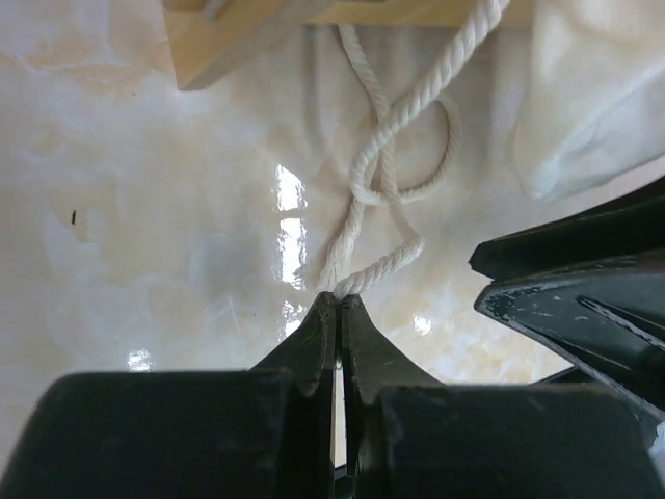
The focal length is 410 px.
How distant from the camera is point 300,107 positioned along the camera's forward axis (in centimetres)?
16.8

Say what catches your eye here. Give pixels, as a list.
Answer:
- white rope [391,166]

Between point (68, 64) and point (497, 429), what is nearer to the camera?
point (497, 429)

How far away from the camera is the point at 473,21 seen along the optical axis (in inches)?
3.52

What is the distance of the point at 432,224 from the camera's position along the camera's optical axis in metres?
0.22

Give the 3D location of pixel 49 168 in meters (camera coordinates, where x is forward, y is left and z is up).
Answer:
(0.129, 0.093, 0.026)

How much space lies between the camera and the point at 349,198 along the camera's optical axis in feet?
0.62

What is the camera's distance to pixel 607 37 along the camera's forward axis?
0.270 feet

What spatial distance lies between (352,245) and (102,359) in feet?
0.37

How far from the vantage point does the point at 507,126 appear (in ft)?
0.76

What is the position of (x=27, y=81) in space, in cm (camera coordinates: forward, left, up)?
(12.3, 9.5, 5.1)

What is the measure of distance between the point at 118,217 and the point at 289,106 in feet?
0.26

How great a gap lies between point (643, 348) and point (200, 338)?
0.17m

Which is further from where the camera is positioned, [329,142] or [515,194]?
[515,194]

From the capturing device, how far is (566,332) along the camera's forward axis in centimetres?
14.9

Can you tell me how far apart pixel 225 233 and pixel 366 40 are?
104 mm

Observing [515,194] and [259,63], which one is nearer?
[259,63]

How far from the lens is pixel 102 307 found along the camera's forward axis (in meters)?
0.14
